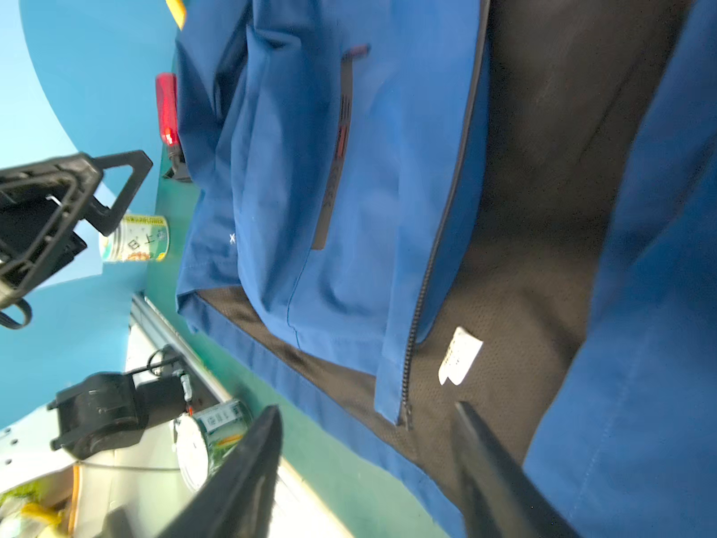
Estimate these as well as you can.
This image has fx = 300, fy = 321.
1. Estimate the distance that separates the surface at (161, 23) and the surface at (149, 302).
It comes to 535 millimeters.
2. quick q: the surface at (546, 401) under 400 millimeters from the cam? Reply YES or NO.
YES
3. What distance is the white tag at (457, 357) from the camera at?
Looks like 205 millimeters.
